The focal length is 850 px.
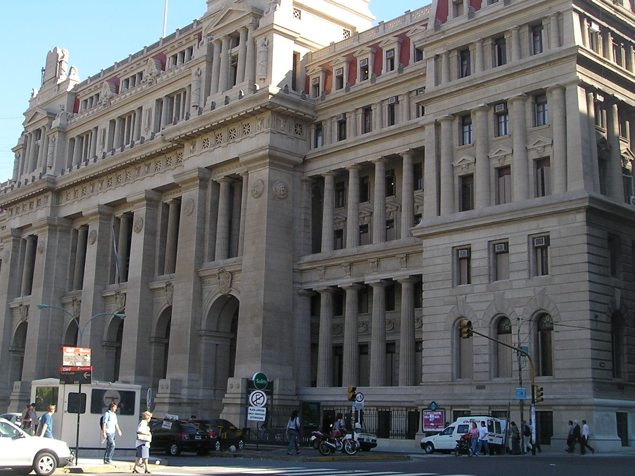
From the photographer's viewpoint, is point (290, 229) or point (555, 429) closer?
point (555, 429)

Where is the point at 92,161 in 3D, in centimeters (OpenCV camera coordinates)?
(-2049, -693, 7642)

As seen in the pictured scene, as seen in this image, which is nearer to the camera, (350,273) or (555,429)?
(555,429)

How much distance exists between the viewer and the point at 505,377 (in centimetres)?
4391

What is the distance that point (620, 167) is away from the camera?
45.8 m

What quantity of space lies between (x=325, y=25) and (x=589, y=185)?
28.4m

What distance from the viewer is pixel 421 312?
174 ft

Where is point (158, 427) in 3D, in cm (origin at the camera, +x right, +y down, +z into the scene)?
(-750, 896, 4001)

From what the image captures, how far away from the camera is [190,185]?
62.7 meters

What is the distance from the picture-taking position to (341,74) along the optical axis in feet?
194

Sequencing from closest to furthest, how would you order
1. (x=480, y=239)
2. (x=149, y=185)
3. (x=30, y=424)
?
(x=30, y=424)
(x=480, y=239)
(x=149, y=185)

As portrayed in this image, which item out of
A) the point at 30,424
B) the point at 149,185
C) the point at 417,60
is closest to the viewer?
the point at 30,424

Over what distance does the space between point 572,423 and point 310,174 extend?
1012 inches

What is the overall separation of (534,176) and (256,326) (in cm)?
2010

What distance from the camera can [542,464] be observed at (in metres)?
32.2

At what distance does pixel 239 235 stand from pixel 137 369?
13588mm

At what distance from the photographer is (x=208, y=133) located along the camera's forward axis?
61.9 meters

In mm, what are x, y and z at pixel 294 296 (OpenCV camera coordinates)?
(-1578, 3889, 57004)

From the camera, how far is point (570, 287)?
137ft

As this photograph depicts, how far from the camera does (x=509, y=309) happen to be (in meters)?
43.7

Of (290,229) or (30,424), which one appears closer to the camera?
(30,424)

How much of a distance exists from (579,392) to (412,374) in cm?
1208

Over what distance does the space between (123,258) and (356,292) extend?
83.9ft
